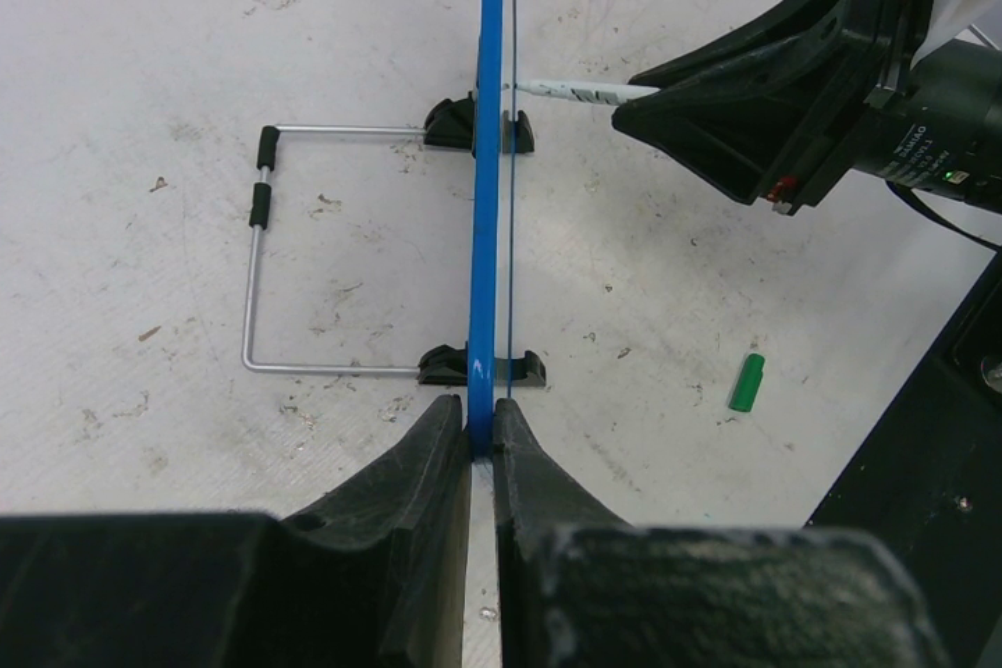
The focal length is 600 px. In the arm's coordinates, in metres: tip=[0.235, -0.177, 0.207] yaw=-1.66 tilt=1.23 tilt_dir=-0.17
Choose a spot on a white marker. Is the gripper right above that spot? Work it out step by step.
White marker: at (582, 91)
Where the gripper would land: (409, 486)
Gap right in the image ≈ 0.067 m
Gap up in the image ≈ 0.191 m
Image right, in the arm's axes = (cos(yaw), sin(yaw)) = (cos(-1.66), sin(-1.66)) = (-0.089, -0.996)
Image up, in the arm's axes = (-sin(yaw), cos(yaw)) = (0.996, -0.089)
Move = gap right × image right + gap up × image up = 0.067 × (-0.089, -0.996) + 0.191 × (0.996, -0.089) = (0.184, -0.084) m
Target = tip + move = (0.235, -0.177) + (0.184, -0.084) = (0.419, -0.261) m
Distance to move = √(0.184² + (-0.084)²) = 0.202 m
Lined up (within 0.02 m)? 0.202 ≥ 0.02, so no
